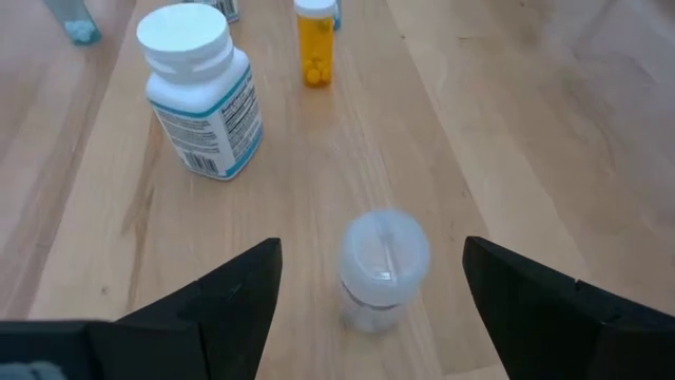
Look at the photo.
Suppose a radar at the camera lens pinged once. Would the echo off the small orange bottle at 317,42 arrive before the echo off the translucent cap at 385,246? no
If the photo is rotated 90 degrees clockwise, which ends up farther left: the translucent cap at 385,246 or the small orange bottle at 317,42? the translucent cap
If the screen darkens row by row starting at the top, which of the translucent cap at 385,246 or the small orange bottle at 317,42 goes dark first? the small orange bottle
